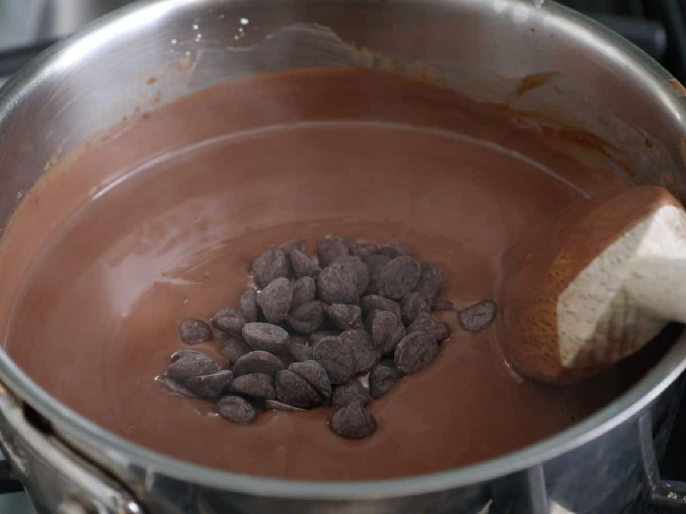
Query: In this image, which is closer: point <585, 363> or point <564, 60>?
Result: Point <585, 363> is in front.
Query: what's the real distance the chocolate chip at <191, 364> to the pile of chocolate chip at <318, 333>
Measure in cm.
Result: The distance is about 3.9 centimeters.
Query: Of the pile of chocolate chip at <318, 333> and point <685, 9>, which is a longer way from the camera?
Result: Point <685, 9> is further away.
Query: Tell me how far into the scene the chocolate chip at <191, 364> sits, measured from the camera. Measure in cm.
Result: That's 33.4 centimeters.
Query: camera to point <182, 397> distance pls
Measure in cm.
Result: Roughly 33.4 centimeters.
